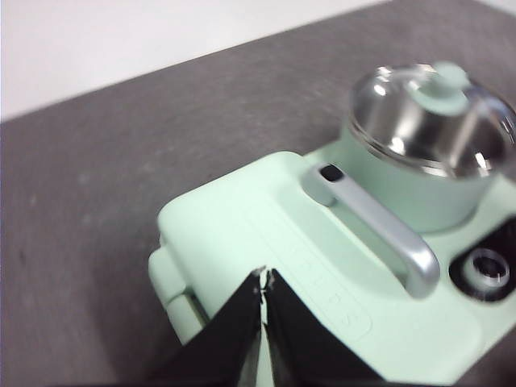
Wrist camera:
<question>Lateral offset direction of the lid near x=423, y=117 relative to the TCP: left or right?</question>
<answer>Right.</answer>
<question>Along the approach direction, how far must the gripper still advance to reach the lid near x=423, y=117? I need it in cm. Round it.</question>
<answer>24 centimeters.</answer>
